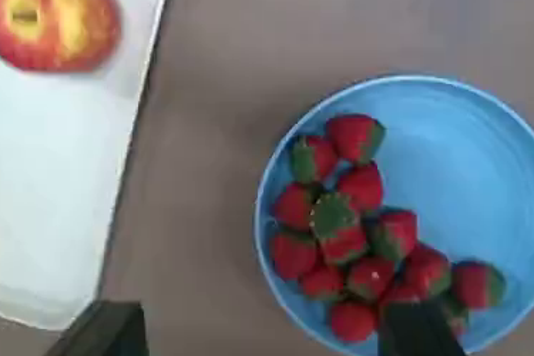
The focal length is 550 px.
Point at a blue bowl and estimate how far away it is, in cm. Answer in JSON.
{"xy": [460, 160], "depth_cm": 36.7}
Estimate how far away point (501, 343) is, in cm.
39.8
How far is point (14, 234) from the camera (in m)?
0.40
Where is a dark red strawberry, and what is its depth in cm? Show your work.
Location: (356, 134)
Edge pixels: (327, 122), (378, 148)
Span in the image = sqrt((378 - 327)**2 + (148 - 122)**2) = 57 px
Physical span ~ 3.6 cm
Distance = focal length * physical span / span in the image = 550 * 3.6 / 57 = 34.7 cm
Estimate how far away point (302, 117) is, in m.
0.37
